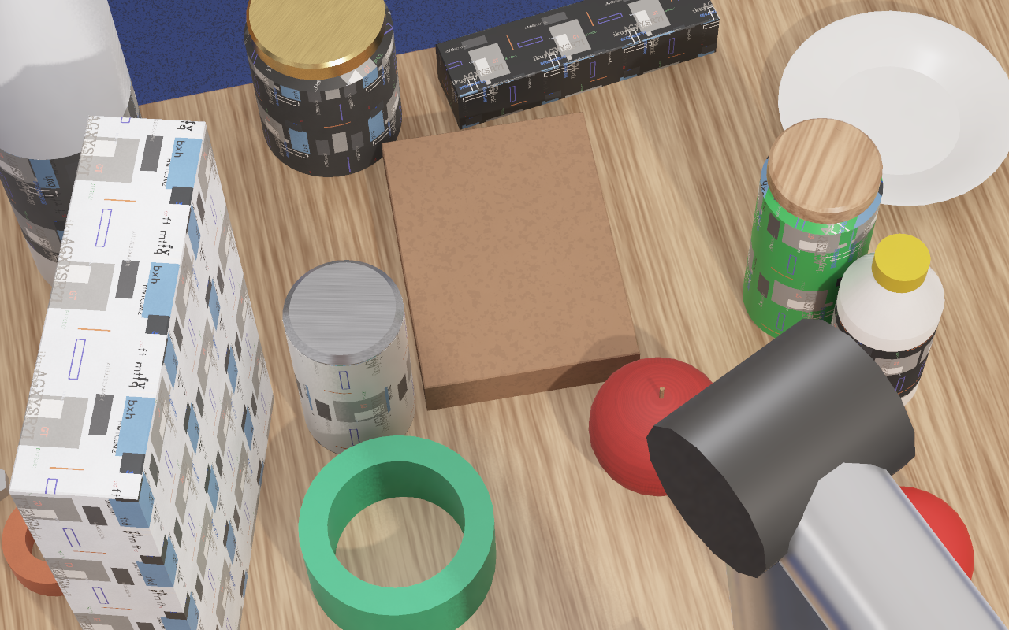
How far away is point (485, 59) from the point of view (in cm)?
132.6

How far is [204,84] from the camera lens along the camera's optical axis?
94.67 inches

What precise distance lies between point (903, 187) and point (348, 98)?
1.140 ft

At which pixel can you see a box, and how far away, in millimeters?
(508, 261), 1261 millimeters

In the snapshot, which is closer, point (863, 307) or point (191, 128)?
point (191, 128)

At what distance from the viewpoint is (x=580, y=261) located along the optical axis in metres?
1.260

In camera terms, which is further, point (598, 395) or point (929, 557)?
point (598, 395)

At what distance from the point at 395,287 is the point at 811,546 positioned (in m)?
0.552

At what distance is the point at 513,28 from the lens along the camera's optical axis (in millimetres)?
1337

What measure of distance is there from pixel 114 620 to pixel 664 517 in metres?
0.334

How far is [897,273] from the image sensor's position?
1.133 meters

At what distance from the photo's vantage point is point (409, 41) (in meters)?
2.429

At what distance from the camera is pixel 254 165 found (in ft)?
4.378

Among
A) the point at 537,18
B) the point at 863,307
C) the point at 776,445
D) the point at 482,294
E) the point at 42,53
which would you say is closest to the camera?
the point at 776,445

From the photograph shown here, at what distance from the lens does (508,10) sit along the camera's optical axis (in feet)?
8.033

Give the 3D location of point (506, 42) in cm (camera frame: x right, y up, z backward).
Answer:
(0.1, 17.2, -133.2)

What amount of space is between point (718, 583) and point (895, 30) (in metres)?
0.398

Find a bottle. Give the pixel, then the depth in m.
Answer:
(892, 309), 1.150 m

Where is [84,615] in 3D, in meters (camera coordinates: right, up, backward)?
(-0.206, -0.148, -1.034)
